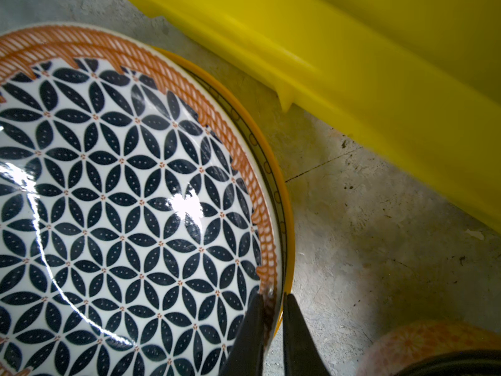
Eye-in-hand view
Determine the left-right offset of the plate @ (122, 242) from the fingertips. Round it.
Probably 9 cm to the left.

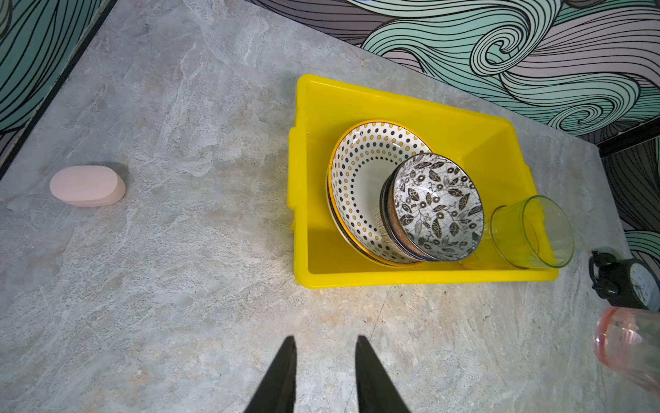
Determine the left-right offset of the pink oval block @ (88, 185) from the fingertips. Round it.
Probably 26 cm to the left.

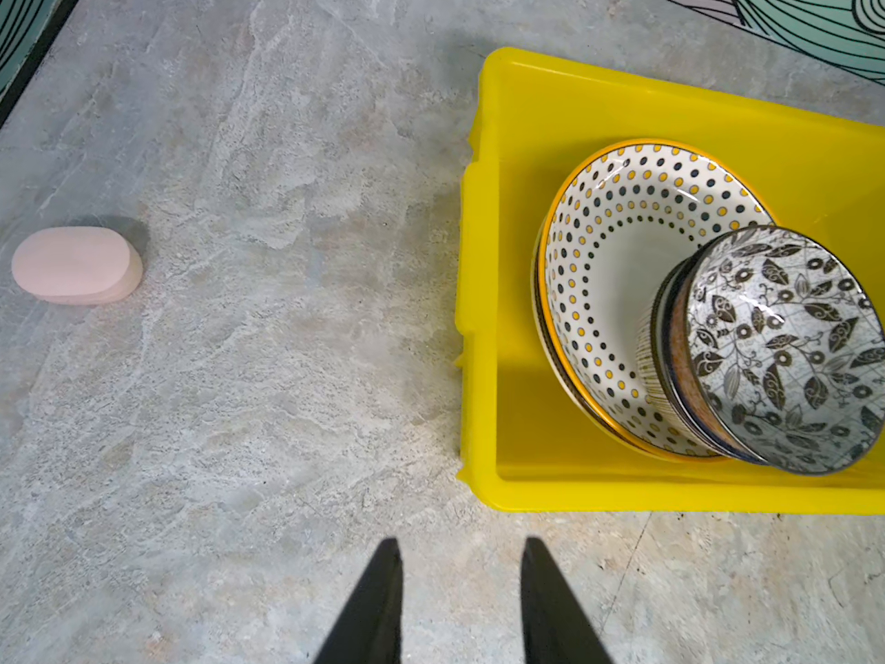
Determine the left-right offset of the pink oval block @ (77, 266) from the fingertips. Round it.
Probably 22 cm to the left.

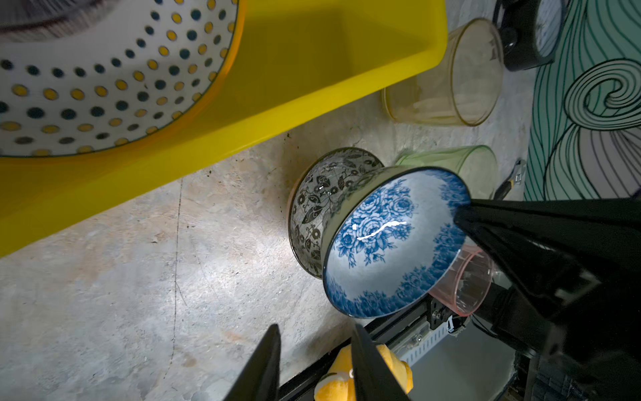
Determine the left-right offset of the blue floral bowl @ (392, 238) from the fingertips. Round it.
Probably 7 cm to the right.

